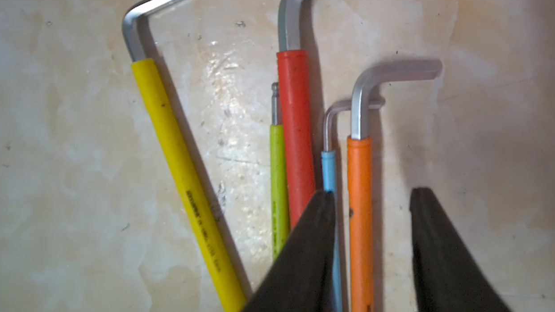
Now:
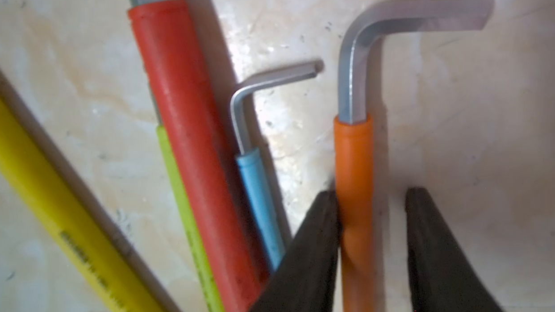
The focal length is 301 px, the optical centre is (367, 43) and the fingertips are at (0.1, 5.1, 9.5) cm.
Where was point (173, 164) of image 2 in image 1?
[278, 152]
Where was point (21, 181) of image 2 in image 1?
[170, 151]
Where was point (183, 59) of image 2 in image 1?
[302, 84]
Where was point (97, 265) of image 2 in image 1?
[203, 220]
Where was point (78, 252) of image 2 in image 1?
[194, 208]
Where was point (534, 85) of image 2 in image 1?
[504, 130]
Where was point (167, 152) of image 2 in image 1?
[274, 143]
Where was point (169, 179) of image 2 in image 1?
[269, 163]
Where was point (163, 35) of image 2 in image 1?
[294, 69]
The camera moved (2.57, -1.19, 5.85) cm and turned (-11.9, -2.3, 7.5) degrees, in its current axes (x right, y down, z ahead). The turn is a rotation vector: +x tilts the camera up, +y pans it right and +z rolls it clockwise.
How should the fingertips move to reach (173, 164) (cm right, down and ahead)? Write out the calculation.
Match in image 1: (278, 152)
Lens distortion: small
With the camera's turn undone = (278, 152) rotated by (11.9, 2.3, -7.5) degrees = (305, 94)
Parallax in x = 305 - 173 = 132 px
Pixels from centre = 305 - 367 = -62 px
Depth = (focal length × move right - pixels from centre × move ahead) / parallax = (301 × 2.57 - (-62) × 5.85) / 132 = (773.57 - (-362.7)) / 132 = 1136.27 / 132 = 8.6 cm
Right of the camera ≈ -5.6 cm
Down from the camera ≈ 3.3 cm
From the fingertips = (right, down, depth) - fingertips = (-5.6, 3.3, 8.6) - (0.1, 5.1, 9.5) = (-5.7, -1.8, -0.9) cm
Would the fingertips close on that exact spot? no
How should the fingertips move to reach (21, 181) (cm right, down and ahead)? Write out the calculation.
Match in image 1: (170, 151)
Lens distortion: small
With the camera's turn undone = (170, 151) rotated by (11.9, 2.3, -7.5) degrees = (208, 105)
Parallax in x = 208 - 21 = 187 px
Pixels from centre = 208 - 367 = -159 px
Depth = (focal length × move right - pixels from centre × move ahead) / parallax = (301 × 2.57 - (-159) × 5.85) / 187 = (773.57 - (-930.15)) / 187 = 1703.72 / 187 = 9.1 cm
Right of the camera ≈ -10.5 cm
Down from the camera ≈ 3.9 cm
From the fingertips = (right, down, depth) - fingertips = (-10.5, 3.9, 9.1) - (0.1, 5.1, 9.5) = (-10.6, -1.2, -0.4) cm
Would the fingertips close on that exact spot? no
